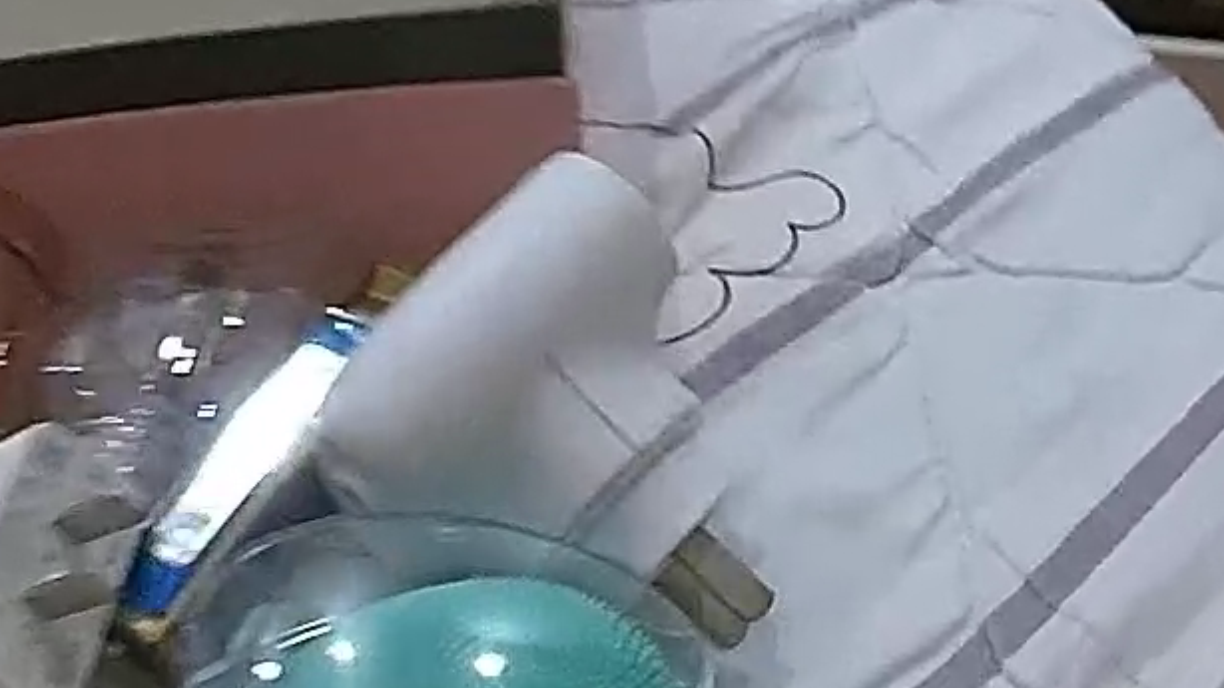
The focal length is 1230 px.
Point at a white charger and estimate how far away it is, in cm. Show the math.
Position in the image: (511, 393)
Endpoints: (537, 531), (657, 218)
Size in the image = sqrt((657 - 537)**2 + (531 - 218)**2) = 335 px
Actual size ~ 4.8 cm
Depth = focal length * actual size / size in the image = 1230 * 4.8 / 335 = 17.6 cm
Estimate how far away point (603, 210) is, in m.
0.174
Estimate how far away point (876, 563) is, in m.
0.185
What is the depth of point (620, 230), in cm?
17.4
